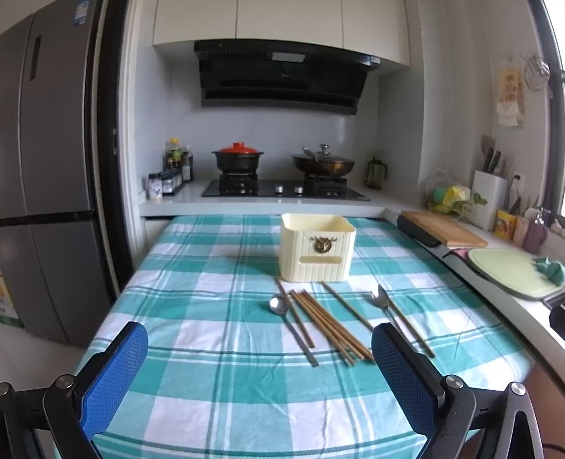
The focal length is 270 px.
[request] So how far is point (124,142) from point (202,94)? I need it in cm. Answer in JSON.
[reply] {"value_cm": 64.1}
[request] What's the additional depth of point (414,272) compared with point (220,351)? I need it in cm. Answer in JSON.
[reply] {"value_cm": 29.0}
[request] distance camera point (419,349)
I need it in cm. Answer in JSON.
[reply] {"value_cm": 39.3}
